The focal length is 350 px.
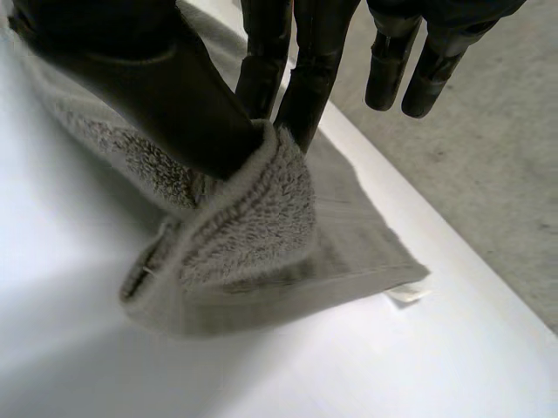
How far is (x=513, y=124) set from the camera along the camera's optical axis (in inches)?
22.11

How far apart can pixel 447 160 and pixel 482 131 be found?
7.3cm

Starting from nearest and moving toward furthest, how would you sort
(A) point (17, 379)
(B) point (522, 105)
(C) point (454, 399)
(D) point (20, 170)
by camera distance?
(A) point (17, 379)
(D) point (20, 170)
(C) point (454, 399)
(B) point (522, 105)

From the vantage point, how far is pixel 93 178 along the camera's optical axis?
19.7cm

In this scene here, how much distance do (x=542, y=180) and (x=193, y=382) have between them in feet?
2.05

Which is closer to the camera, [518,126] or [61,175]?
[61,175]

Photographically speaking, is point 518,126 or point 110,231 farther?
point 518,126

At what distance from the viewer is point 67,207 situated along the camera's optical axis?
0.18 meters

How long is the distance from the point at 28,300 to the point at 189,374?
0.07 m

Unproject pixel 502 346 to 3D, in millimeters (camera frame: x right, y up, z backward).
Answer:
(262, -162, -393)

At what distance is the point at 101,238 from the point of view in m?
0.17

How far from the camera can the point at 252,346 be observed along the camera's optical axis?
0.18m

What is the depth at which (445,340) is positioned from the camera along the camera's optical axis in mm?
315

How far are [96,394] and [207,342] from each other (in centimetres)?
5.2

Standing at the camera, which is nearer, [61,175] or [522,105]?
[61,175]

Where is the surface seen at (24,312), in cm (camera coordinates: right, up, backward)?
(-10.0, -4.2, -13.6)

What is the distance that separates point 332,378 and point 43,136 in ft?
0.73

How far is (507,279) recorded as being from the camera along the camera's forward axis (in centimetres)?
59.4

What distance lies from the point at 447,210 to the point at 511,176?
0.12 m

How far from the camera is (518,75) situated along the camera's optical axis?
1.805 ft

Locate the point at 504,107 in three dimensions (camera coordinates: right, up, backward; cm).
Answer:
(38.0, 16.4, -56.6)

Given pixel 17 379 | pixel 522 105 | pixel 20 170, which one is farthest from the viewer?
pixel 522 105

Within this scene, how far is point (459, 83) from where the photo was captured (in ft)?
1.97
